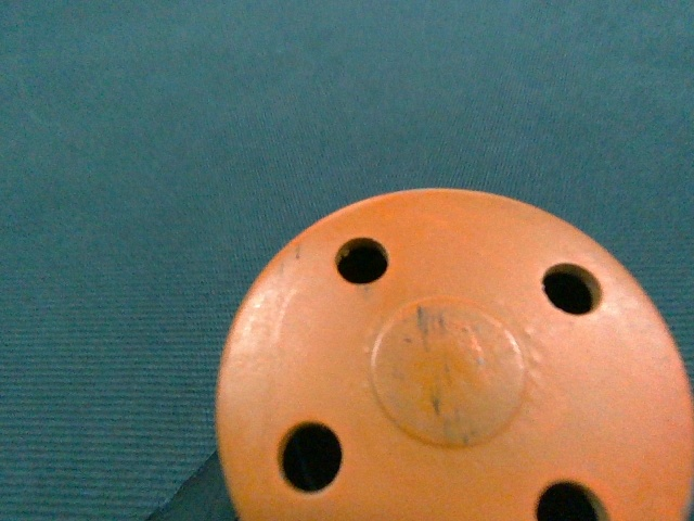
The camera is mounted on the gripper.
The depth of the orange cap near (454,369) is 6.4 centimetres.
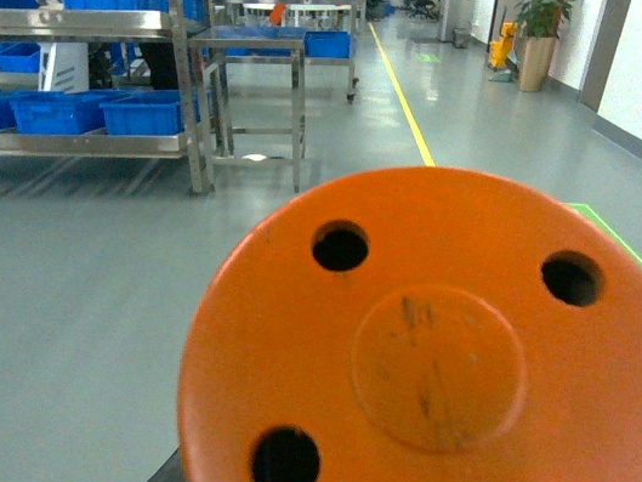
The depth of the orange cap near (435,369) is 6.9 centimetres.
